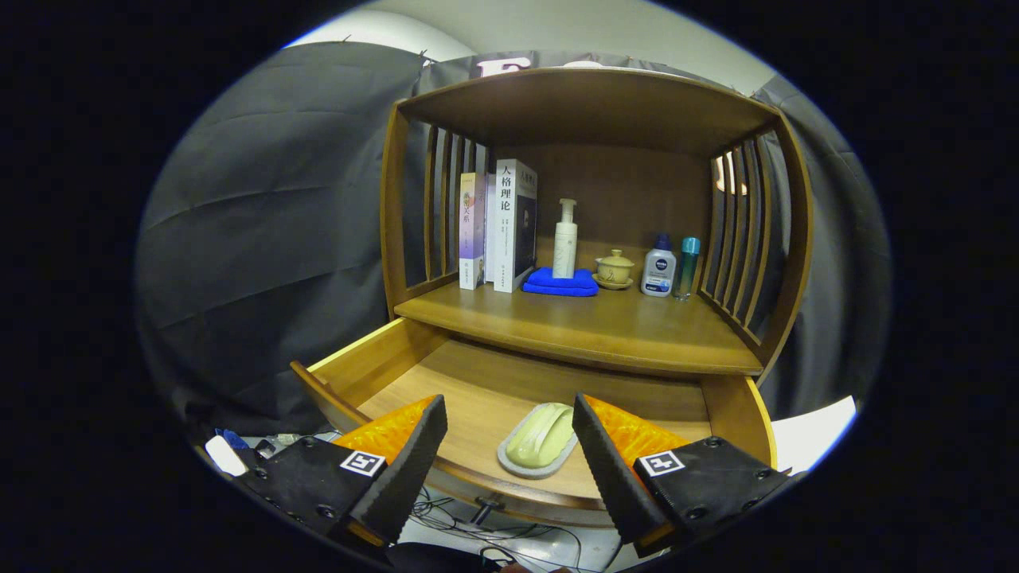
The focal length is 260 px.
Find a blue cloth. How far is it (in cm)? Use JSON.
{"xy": [564, 287], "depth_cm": 46.0}
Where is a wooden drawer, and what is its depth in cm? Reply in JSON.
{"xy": [411, 360], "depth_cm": 40.6}
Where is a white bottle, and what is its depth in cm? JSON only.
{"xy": [564, 255], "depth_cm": 50.4}
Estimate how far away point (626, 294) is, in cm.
47.6
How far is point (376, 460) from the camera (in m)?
0.064
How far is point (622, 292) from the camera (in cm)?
48.6
